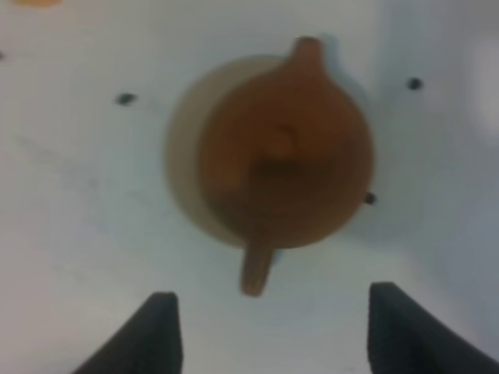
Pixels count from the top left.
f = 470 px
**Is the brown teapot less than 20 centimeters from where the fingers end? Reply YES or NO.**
YES

